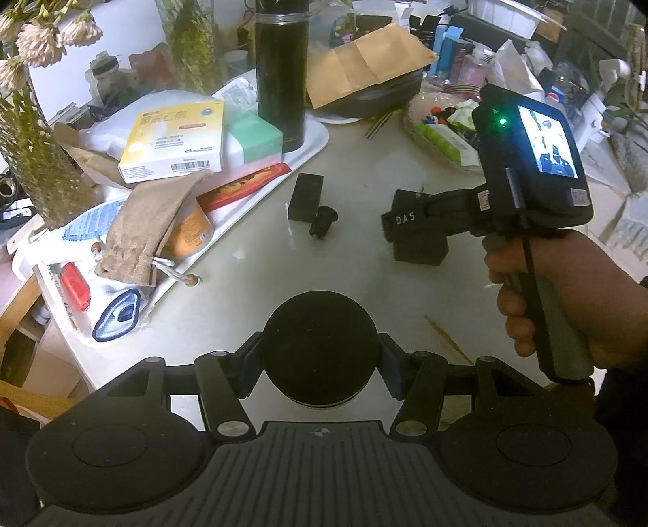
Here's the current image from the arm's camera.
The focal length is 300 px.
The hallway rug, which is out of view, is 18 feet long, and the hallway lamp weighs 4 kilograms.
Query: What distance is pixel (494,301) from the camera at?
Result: 295 millimetres
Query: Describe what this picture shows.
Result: A hand holds a black device with a lit screen over a cluttered white table with boxes, a cloth pouch, dried flowers and small black parts, with a black gripper in the foreground.
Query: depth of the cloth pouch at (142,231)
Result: 227 millimetres
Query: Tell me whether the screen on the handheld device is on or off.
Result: The screen is on and showing an image.
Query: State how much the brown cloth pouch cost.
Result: Can't tell from the photo.
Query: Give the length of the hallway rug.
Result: The hallway rug is 18 feet long.
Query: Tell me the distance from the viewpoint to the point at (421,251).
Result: 297 millimetres
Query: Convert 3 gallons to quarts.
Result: 12 quarts.
